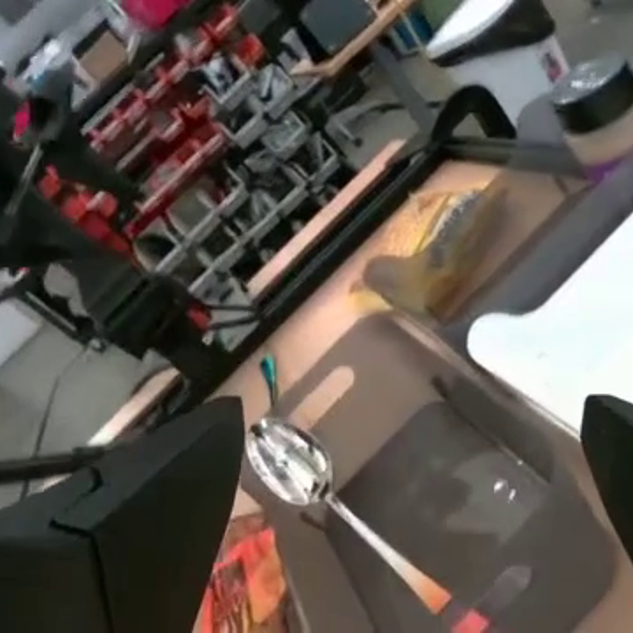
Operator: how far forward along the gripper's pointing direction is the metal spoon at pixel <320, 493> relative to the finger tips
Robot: 18.6 cm more.
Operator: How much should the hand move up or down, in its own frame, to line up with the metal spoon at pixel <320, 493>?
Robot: 16.0 cm down in the wrist view.
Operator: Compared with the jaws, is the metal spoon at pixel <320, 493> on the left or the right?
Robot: Going by the photo, left.
